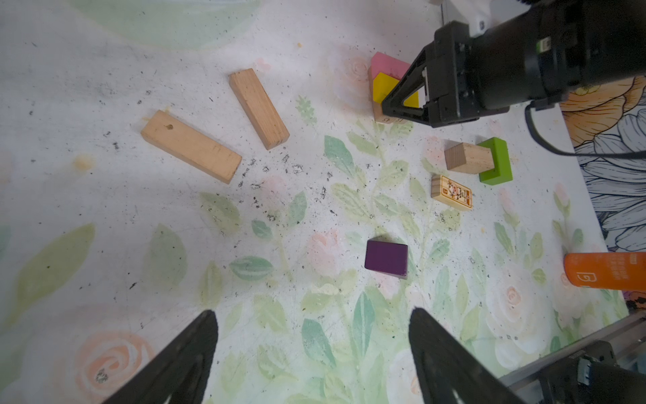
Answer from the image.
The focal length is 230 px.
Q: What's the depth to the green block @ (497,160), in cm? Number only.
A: 33.6
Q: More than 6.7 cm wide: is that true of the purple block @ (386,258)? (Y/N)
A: N.
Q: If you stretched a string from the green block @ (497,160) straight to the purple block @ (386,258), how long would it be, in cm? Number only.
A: 24.4
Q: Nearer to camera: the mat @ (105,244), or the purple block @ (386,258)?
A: mat
